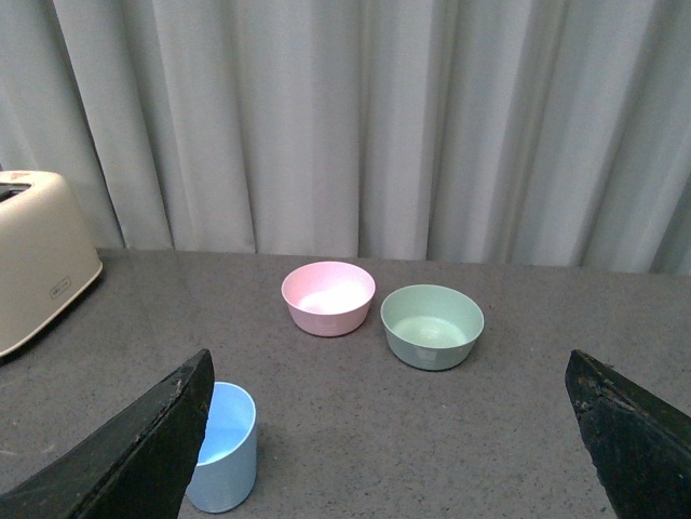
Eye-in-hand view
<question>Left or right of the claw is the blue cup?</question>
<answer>left</answer>
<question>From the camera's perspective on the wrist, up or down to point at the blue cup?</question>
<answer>down</answer>
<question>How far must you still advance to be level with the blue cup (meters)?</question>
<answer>0.119</answer>
